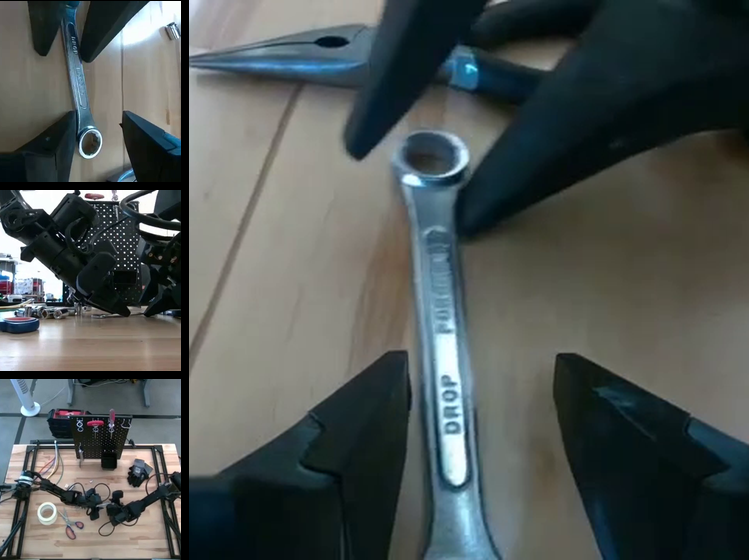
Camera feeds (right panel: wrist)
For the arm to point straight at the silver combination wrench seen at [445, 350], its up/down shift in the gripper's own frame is 0.4 inches up.
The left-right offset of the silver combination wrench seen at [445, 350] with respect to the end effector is 0.3 inches to the left.
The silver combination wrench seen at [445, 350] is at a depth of 3.9 inches.
